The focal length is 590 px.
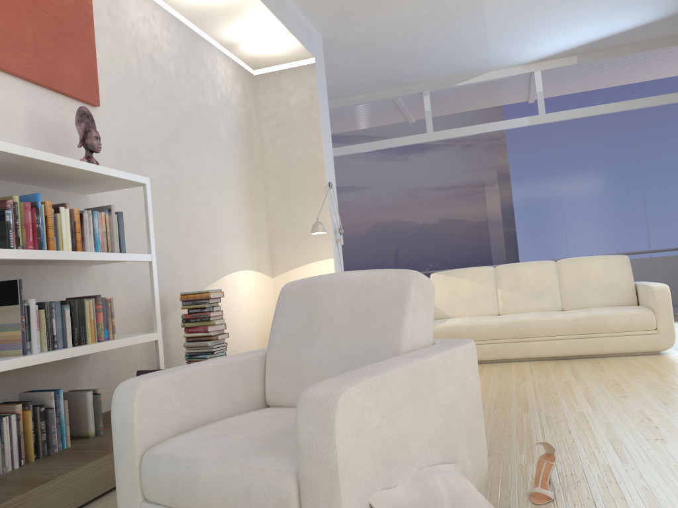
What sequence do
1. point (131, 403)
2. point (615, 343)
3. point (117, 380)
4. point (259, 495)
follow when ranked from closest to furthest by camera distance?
point (259, 495) < point (131, 403) < point (117, 380) < point (615, 343)

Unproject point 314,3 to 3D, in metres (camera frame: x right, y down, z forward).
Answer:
(-0.24, -2.47, 5.78)

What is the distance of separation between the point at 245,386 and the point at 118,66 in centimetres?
290

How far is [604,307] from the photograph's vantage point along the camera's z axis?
525cm

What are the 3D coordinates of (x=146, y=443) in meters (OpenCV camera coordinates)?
(-0.60, 0.59, 1.83)

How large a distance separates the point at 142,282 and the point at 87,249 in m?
1.12

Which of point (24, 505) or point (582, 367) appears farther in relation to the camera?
point (582, 367)

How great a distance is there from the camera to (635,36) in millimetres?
7411

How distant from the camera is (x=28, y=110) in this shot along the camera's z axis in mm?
3280

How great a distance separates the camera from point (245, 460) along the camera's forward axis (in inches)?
61.0

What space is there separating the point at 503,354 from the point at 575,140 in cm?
412

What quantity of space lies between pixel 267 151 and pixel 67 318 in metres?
3.86

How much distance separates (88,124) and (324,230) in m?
2.57

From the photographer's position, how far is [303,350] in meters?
2.14

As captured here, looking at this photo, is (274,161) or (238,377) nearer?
(238,377)

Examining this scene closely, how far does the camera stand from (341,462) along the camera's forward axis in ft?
4.43

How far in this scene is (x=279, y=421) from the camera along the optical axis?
1.89 meters

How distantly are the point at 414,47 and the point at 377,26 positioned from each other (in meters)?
0.85

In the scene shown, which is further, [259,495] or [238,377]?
[238,377]

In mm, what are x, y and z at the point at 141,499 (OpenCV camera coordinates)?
(-606, 752, 1800)

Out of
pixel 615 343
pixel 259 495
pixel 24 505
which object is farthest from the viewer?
pixel 615 343

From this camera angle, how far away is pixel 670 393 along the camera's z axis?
3414 mm

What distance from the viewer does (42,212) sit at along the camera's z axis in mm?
2781
